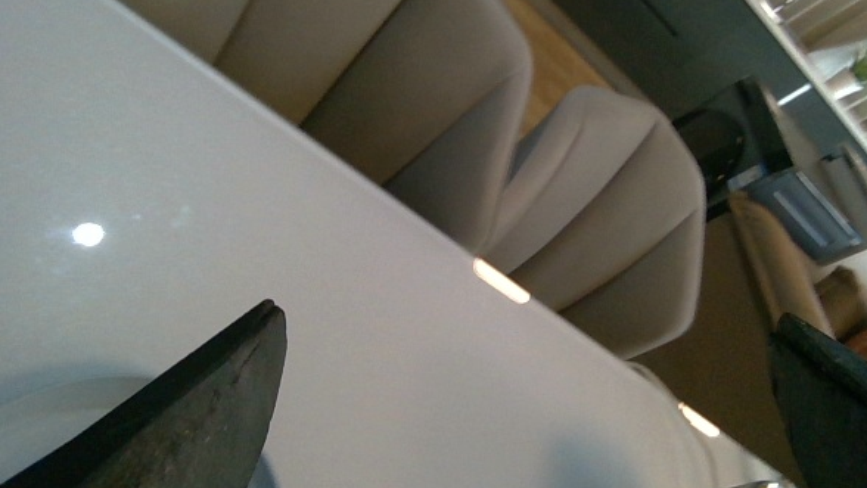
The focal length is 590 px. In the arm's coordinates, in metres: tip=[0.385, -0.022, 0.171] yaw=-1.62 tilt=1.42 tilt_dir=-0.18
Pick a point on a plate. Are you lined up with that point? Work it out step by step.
Plate: pixel (44, 419)
Where the gripper would land, going straight down: below the picture
Offset right in the picture ≈ -0.029 m
Offset up in the picture ≈ 0.100 m
Picture right, in the arm's axes = (cos(yaw), sin(yaw)) = (cos(-1.62), sin(-1.62)) = (-0.049, -0.999)
Picture up, in the arm's axes = (-sin(yaw), cos(yaw)) = (0.999, -0.049)
Move = offset right · picture right + offset up · picture up = -0.029 · (-0.049, -0.999) + 0.100 · (0.999, -0.049) = (0.101, 0.024) m
Target = tip + move = (0.385, -0.022) + (0.101, 0.024) = (0.486, 0.002) m
Distance to move = √(0.101² + 0.024²) = 0.104 m
Lined up (within 0.02 m)? 0.104 ≥ 0.02, so no
